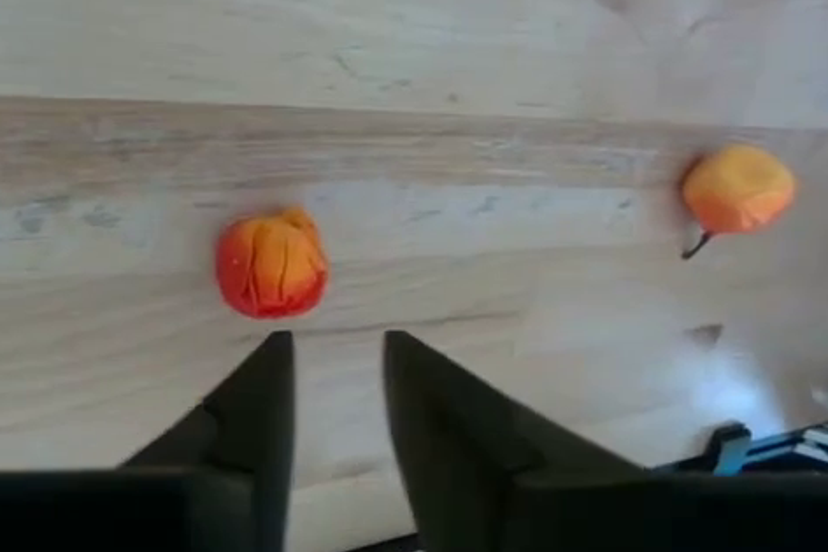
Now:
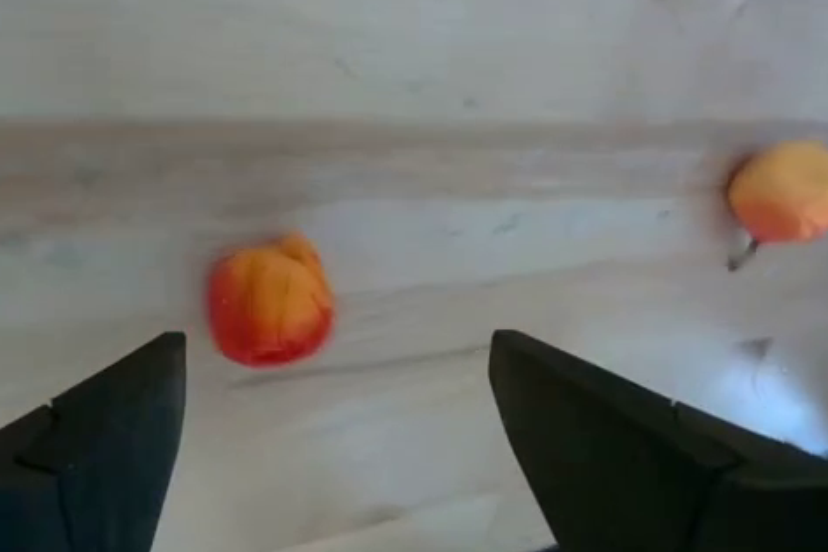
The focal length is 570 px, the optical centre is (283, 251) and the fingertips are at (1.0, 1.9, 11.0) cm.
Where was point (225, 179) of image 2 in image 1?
[236, 155]
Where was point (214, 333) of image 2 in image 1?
[223, 288]
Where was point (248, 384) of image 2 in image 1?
[251, 338]
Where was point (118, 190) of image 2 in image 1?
[146, 160]
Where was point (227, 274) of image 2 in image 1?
[237, 238]
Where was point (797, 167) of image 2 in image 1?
[739, 168]
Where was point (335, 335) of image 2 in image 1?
[329, 296]
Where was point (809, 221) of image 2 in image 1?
[748, 215]
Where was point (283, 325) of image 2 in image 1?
[283, 283]
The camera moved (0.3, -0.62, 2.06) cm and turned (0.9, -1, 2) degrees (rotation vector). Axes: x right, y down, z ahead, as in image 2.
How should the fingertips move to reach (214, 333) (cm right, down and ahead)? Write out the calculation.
Match in image 1: (223, 288)
Lens distortion: small
Without the rotation = (223, 288) rotated by (-0.9, 1, -2) degrees = (234, 299)
Shift in y = 299 − 333 = -34 px
Pixels from centre = 299 − 251 = 48 px
Depth = (focal length × move down − pixels from centre × move ahead) ÷ shift = (570 × (-0.62) − 48 × 2.06) ÷ (-34) = (-353.4 − 98.88) ÷ (-34) = -452.28 ÷ (-34) = 13.3 cm
Right of the camera = (x − centre x) × depth ÷ focal length = (214 − 283) × 13.3 ÷ 570 = -1.6 cm
Down from the camera = (y − centre y) × depth ÷ focal length = (333 − 251) × 13.3 ÷ 570 = 1.9 cm
From the fingertips = (right, down, depth) − fingertips = (-1.6, 1.9, 13.3) − (1.0, 1.9, 11.0) = (-2.6, 0.0, 2.3) cm
Between the fingers? no
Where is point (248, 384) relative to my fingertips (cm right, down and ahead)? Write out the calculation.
Match in image 1: (251, 338)
Lens distortion: small
Without the rotation = (251, 338) rotated by (-0.9, 1, -2) degrees = (264, 348)
Shift in y = 348 − 384 = -36 px
Pixels from centre = 348 − 251 = 97 px
Depth = (focal length × move down − pixels from centre × move ahead) ÷ shift = (570 × (-0.62) − 97 × 2.06) ÷ (-36) = (-353.4 − 199.82) ÷ (-36) = -553.22 ÷ (-36) = 15.4 cm
Right of the camera = (x − centre x) × depth ÷ focal length = (248 − 283) × 15.4 ÷ 570 = -0.9 cm
Down from the camera = (y − centre y) × depth ÷ focal length = (384 − 251) × 15.4 ÷ 570 = 3.6 cm
From the fingertips = (right, down, depth) − fingertips = (-0.9, 3.6, 15.4) − (1.0, 1.9, 11.0) = (-1.9, 1.7, 4.4) cm
Between the fingers? no
